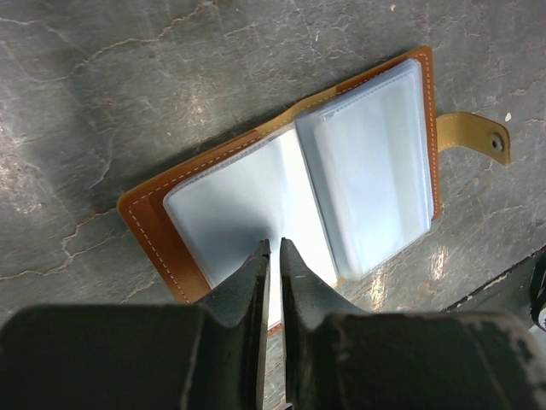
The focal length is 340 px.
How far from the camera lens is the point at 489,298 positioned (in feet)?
1.025

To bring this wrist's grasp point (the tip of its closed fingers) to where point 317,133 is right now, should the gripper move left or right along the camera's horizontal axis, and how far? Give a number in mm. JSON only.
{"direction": "right", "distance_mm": 18}

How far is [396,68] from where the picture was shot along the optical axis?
0.152 m

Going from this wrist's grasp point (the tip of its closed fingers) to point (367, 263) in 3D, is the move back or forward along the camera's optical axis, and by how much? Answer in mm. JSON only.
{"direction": "forward", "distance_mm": 30}

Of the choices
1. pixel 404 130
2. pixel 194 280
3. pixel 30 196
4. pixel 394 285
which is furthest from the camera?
pixel 394 285

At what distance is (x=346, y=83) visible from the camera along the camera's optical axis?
0.147 m

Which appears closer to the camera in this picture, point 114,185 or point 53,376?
point 53,376

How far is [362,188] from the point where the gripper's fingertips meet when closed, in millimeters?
52

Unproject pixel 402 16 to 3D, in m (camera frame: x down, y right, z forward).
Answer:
(-0.089, 0.059, 0.157)

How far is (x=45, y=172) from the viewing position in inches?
4.15

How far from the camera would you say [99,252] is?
122 millimetres

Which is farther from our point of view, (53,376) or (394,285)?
(394,285)

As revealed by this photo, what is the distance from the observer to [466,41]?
0.185m

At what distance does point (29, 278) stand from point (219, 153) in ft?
0.257

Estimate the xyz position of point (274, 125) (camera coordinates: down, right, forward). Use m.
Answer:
(-0.033, -0.002, 0.138)

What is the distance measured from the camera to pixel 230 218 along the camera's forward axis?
137 millimetres

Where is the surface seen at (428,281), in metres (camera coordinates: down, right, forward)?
(0.056, 0.112, 0.247)

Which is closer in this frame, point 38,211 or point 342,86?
point 38,211

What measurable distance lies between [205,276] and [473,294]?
259mm

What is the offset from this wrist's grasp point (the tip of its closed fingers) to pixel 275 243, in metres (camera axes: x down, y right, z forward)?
(-0.002, 0.001, 0.004)

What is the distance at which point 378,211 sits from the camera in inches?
6.71

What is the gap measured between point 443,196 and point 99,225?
0.202m

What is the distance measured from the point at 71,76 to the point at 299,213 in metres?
0.100

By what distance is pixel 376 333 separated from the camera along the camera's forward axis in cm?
3.2

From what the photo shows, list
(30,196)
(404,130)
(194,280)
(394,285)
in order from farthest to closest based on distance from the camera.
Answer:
(394,285) > (404,130) > (194,280) > (30,196)

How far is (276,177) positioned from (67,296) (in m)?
0.091
